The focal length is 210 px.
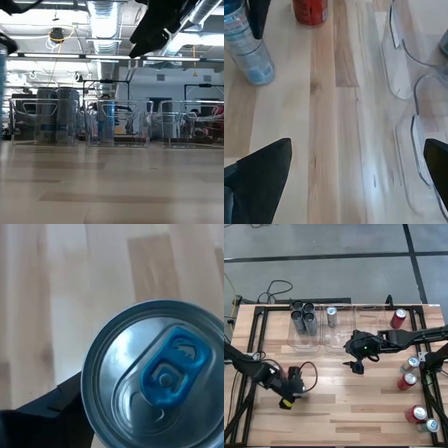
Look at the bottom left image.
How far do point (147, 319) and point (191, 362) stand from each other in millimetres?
22

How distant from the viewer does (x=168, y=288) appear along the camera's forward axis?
0.206 meters

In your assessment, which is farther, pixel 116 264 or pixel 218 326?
pixel 116 264

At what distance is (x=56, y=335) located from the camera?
214mm

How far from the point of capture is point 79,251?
0.748 ft

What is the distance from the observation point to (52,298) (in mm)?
222

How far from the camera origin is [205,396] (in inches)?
2.58

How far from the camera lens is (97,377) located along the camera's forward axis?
7.5 cm

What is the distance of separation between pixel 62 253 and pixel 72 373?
0.423ft

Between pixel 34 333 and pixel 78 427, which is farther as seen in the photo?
pixel 34 333

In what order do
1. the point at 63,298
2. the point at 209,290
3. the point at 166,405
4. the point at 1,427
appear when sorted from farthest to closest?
the point at 63,298
the point at 209,290
the point at 166,405
the point at 1,427

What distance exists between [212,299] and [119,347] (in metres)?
0.162

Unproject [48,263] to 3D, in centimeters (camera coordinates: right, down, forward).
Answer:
(-6.7, -7.8, 23.0)

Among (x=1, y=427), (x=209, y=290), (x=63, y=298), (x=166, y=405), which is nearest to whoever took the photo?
(x=1, y=427)

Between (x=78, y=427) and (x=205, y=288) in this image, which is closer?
(x=78, y=427)

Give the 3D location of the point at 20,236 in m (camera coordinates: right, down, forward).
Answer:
(-0.101, -0.110, 0.241)

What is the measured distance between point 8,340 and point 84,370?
0.172 m

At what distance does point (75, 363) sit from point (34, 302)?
0.256 feet

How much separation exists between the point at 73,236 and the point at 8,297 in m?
0.096

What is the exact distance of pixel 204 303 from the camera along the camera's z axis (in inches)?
7.80

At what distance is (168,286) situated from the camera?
20.7cm

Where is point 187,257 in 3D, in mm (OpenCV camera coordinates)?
(80, -83, 210)

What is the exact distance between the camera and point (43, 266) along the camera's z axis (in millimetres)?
230
